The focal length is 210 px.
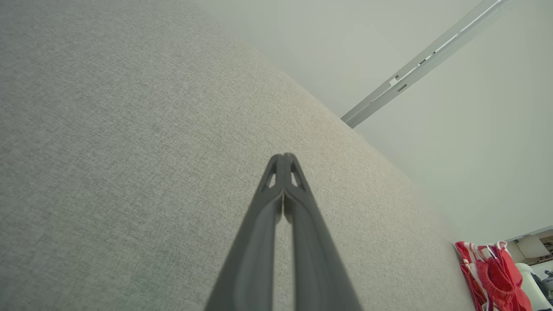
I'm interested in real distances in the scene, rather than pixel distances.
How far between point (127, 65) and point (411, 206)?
0.545m

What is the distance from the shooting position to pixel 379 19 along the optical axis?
63.0cm

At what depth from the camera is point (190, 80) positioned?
0.835 ft

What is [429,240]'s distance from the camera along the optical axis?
1.340ft

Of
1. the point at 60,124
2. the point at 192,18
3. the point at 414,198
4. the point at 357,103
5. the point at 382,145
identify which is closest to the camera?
the point at 60,124

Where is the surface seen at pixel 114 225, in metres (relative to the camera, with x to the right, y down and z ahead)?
(-0.114, 0.055, 0.141)

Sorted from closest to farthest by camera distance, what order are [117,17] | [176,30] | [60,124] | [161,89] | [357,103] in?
[60,124]
[161,89]
[117,17]
[176,30]
[357,103]

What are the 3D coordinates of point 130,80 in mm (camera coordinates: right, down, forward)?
(-148, -68, 206)

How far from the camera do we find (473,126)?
78.0cm

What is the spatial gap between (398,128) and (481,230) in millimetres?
824

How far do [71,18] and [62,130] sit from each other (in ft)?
0.500

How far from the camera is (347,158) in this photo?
0.385 metres

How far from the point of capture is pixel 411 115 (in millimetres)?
808

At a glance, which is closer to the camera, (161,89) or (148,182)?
(148,182)

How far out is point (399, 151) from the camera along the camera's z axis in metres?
0.912

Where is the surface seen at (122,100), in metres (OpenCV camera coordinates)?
(-0.143, -0.043, 0.188)

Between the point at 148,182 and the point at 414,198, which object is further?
the point at 414,198

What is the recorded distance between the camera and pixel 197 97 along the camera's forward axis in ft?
0.803

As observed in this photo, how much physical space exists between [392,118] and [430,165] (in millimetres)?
312

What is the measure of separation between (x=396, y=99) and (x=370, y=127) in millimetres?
145

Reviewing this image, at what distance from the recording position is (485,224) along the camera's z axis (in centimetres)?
104.3

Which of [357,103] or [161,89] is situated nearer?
[161,89]

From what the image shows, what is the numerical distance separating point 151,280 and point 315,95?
779mm
